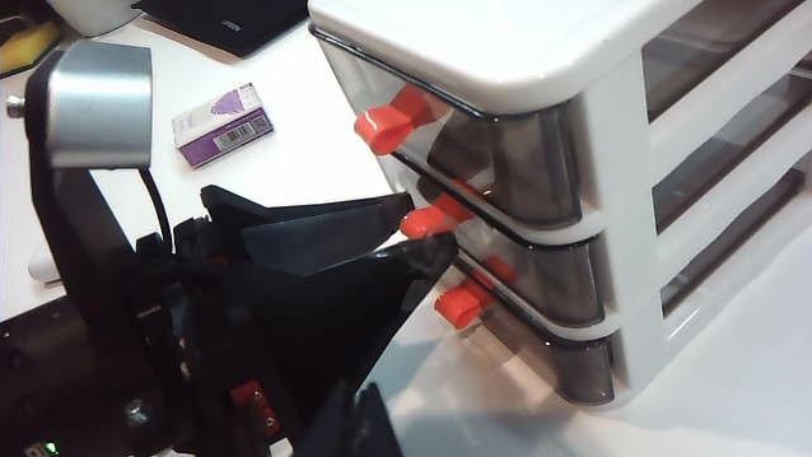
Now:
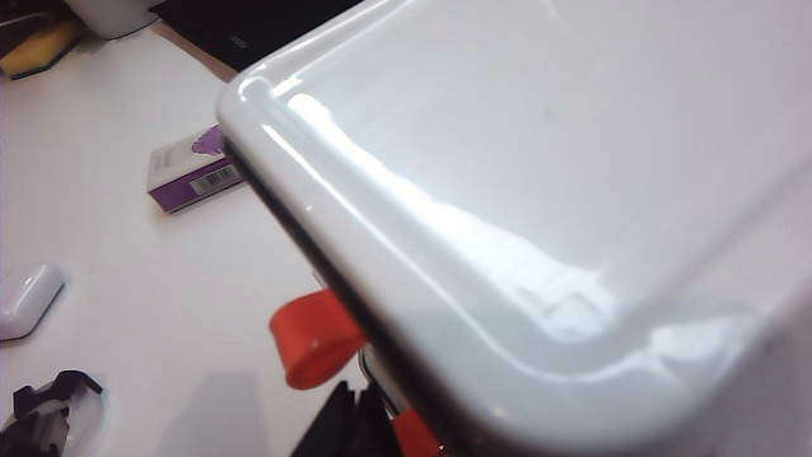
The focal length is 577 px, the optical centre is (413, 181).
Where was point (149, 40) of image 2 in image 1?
[134, 33]
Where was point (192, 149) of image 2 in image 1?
[212, 112]
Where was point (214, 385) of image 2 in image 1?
hidden
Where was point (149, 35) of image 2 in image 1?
[133, 29]
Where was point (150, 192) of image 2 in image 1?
[180, 149]
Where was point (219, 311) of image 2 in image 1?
hidden
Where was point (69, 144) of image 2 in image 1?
hidden
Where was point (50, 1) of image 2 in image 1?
[28, 4]
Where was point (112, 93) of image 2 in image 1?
hidden
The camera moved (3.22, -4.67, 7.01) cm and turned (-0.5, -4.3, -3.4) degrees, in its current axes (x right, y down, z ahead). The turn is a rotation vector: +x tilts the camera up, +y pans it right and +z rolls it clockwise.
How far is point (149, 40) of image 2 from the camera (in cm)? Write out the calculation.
In image 1: (134, 33)
Lens distortion: small
With the camera's turn undone = (134, 33) rotated by (0.5, 4.3, 3.4) degrees = (194, 18)
Parallax in x = 194 - 149 = 45 px
Pixels from centre = 194 - 413 = -219 px
Depth = (focal length * move right - pixels from centre * move ahead) / parallax = (577 * 3.22 - (-219) * 7.01) / 45 = (1857.94 - (-1535.19)) / 45 = 3393.13 / 45 = 75.4 cm
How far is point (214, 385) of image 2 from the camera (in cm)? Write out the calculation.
In image 1: hidden, so can't triangulate
Depth ~ 28.6 cm
